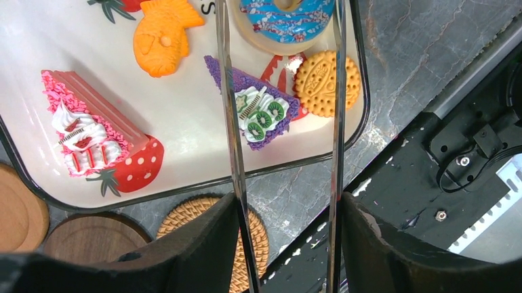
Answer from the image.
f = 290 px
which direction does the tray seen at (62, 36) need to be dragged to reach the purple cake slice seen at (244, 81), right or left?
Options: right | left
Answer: right
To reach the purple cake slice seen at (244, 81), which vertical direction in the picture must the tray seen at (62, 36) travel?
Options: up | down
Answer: down
